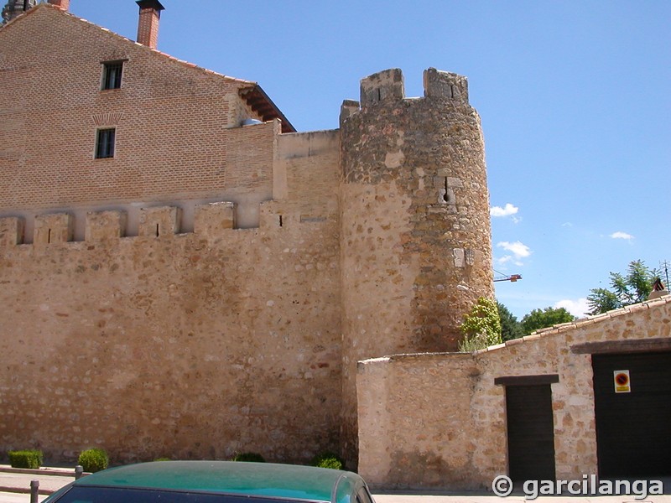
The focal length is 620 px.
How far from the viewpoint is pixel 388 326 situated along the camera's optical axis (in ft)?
40.1

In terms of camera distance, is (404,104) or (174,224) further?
(174,224)

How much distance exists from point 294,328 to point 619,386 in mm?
6831

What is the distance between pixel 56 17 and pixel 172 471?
58.3 feet

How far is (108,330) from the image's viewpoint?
50.6ft

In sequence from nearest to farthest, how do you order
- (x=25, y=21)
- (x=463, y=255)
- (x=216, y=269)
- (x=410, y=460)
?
1. (x=410, y=460)
2. (x=463, y=255)
3. (x=216, y=269)
4. (x=25, y=21)

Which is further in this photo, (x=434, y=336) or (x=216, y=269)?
(x=216, y=269)

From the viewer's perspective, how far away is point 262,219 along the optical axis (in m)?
15.0

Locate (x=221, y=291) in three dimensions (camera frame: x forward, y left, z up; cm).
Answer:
(1486, 272, -95)

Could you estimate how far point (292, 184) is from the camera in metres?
15.0

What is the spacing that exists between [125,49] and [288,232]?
24.5 ft

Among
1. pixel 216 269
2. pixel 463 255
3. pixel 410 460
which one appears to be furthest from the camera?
pixel 216 269

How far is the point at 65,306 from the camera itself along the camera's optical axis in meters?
15.9

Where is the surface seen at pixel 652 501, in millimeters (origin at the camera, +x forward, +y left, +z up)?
(8586, -4353, -3442)

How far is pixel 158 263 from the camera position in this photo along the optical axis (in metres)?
15.4

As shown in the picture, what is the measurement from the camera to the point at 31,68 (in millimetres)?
17938

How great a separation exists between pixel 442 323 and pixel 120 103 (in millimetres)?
10779

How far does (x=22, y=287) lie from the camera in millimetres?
16344

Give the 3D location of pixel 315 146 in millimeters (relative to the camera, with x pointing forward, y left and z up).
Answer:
(15008, 474, 2530)

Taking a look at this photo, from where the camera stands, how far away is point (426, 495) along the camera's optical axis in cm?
983

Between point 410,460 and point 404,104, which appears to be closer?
point 410,460

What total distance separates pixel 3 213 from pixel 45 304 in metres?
3.18

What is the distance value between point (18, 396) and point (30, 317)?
2001 mm
